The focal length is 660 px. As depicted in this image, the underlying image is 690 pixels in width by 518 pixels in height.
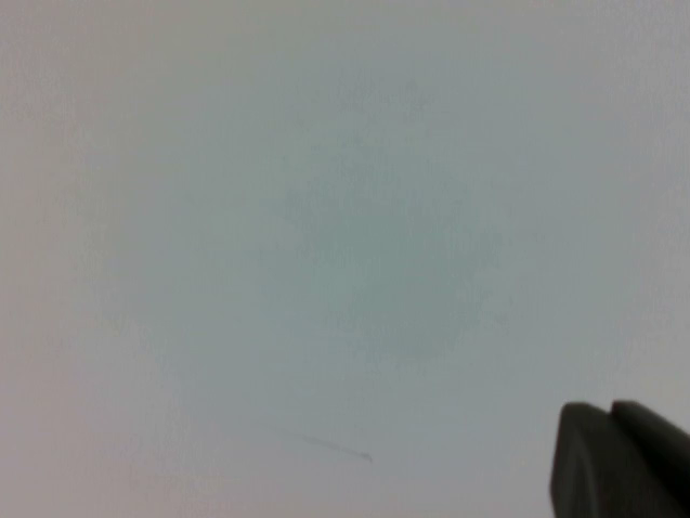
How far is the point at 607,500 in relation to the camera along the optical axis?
0.274 ft

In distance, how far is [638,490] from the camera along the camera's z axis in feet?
0.280

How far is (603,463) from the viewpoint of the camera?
9.2cm

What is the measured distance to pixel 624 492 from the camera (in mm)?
85

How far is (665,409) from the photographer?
0.502 metres

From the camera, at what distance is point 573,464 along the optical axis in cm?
10.4

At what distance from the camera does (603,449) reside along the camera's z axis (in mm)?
96

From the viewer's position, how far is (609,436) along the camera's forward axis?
0.327 feet
